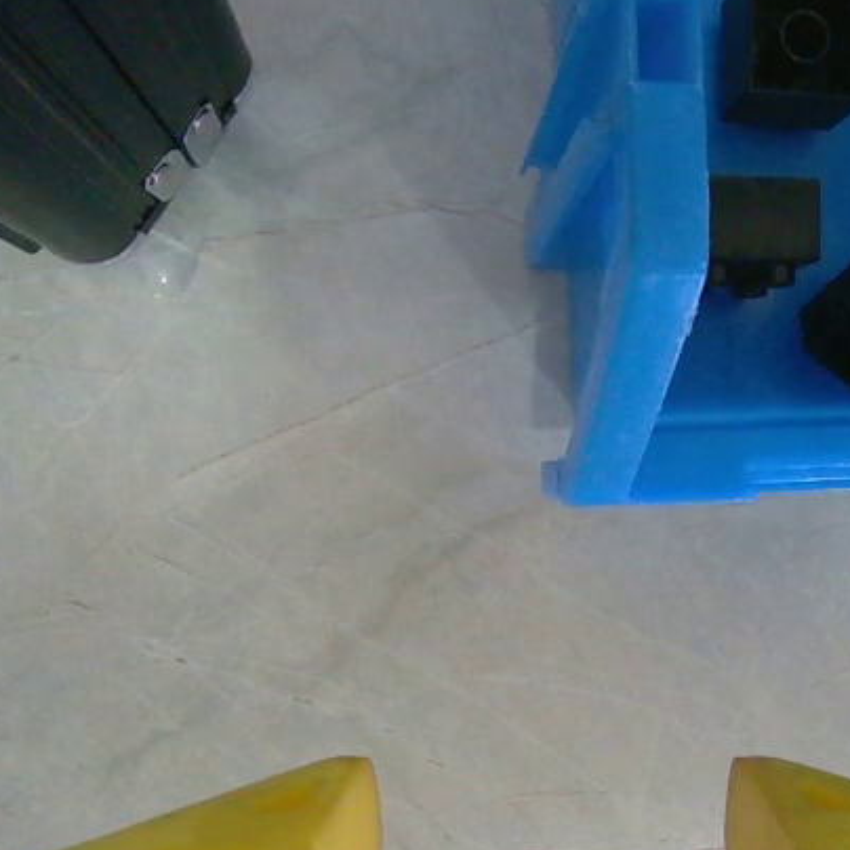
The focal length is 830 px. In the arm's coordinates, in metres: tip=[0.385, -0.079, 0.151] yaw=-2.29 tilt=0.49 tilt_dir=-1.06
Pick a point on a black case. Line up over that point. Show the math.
Black case: at (66, 99)
Going straight down, the gripper lands at: (463, 626)
Offset right in the picture ≈ -0.070 m
Offset up in the picture ≈ 0.100 m
Picture right, in the arm's axes = (cos(yaw), sin(yaw)) = (cos(-2.29), sin(-2.29)) = (-0.659, -0.752)
Picture up, in the arm's axes = (-sin(yaw), cos(yaw)) = (0.752, -0.659)
Move = offset right × picture right + offset up × picture up = -0.070 × (-0.659, -0.752) + 0.100 × (0.752, -0.659) = (0.121, -0.013) m
Target = tip + move = (0.385, -0.079) + (0.121, -0.013) = (0.506, -0.092) m
Length of the move = √(0.121² + (-0.013)²) = 0.122 m
Lined up before moving (within 0.02 m)? 0.122 ≥ 0.02, so no
